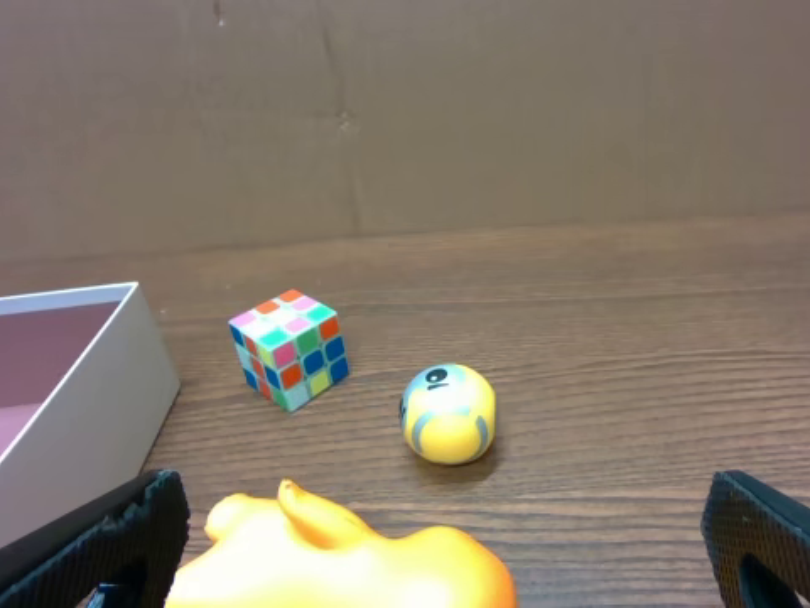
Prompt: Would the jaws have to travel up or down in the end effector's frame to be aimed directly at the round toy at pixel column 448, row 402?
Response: In the end effector's frame, the vertical direction toward the round toy at pixel column 448, row 402 is down.

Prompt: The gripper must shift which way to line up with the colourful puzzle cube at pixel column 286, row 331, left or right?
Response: Easy: left.

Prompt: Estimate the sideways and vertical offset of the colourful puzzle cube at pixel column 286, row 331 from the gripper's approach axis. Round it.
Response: It's 4 inches left and 4 inches down in the gripper's frame.

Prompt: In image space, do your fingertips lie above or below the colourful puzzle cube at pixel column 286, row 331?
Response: The fingertips appear below the colourful puzzle cube at pixel column 286, row 331 in the image.

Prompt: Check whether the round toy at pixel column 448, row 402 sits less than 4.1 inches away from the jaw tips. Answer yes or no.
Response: No

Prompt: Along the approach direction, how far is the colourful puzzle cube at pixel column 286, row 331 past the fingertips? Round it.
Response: That'd be 10 inches.

